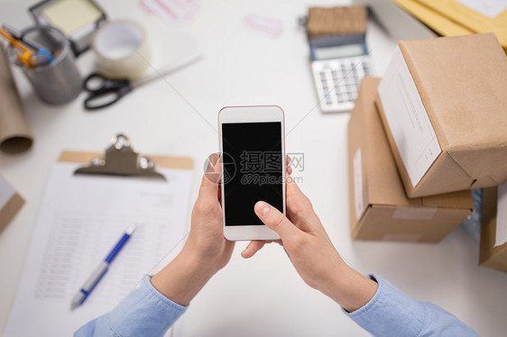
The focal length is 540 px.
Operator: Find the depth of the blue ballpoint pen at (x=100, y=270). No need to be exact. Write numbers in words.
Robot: seven hundred fifty millimetres
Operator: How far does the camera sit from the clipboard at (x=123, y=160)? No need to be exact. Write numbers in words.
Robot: eight hundred twenty millimetres
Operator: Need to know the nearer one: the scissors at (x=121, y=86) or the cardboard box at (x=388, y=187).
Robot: the cardboard box
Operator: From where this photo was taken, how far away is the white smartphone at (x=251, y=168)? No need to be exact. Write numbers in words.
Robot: six hundred six millimetres
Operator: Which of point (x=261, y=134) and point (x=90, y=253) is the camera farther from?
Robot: point (x=90, y=253)
